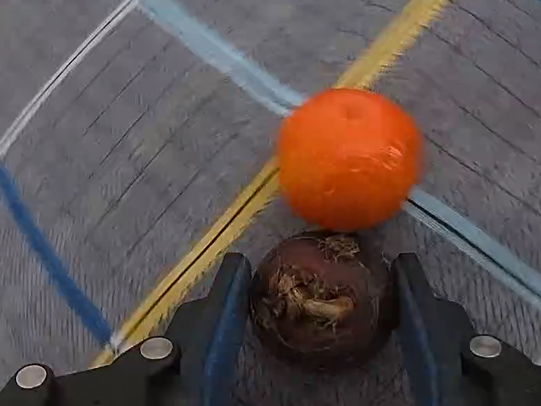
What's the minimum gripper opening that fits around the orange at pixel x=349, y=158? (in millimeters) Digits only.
39

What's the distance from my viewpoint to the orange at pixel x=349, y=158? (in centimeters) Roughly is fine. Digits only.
11

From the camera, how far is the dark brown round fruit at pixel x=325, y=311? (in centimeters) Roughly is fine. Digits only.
10

